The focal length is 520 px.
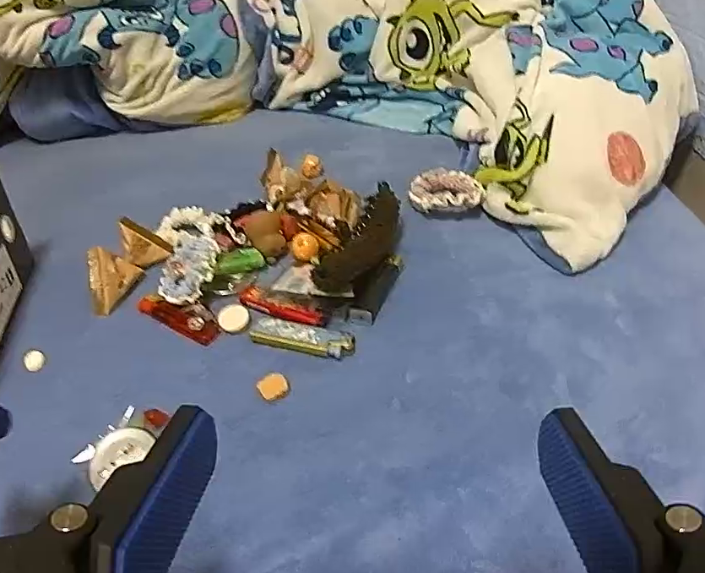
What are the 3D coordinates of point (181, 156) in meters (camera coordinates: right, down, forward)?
(-0.226, -0.169, 0.644)

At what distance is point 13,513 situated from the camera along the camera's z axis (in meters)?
0.27

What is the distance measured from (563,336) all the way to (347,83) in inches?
20.03

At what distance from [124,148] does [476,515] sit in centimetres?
66.9

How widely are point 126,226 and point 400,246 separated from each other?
0.832 feet

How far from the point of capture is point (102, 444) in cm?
30.7

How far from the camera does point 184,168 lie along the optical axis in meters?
0.62

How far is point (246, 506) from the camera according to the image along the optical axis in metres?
0.28

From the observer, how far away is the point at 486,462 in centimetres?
29.0

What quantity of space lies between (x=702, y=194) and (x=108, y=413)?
0.74 meters

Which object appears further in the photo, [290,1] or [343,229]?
[290,1]

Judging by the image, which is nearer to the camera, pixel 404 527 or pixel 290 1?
pixel 404 527

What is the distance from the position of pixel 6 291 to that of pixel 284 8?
0.54 m

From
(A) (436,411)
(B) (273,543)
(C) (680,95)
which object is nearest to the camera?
(B) (273,543)

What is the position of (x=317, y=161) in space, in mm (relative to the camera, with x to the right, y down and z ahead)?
(-40, -138, 564)

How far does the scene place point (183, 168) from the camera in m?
0.62

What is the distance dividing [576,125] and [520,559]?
0.38 meters

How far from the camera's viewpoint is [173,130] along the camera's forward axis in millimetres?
713

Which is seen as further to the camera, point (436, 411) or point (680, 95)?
point (680, 95)

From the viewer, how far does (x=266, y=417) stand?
0.33 m

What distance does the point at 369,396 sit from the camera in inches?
13.27

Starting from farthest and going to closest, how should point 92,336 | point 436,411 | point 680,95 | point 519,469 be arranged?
point 680,95
point 92,336
point 436,411
point 519,469

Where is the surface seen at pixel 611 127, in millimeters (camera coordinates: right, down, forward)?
(252, -154, 443)
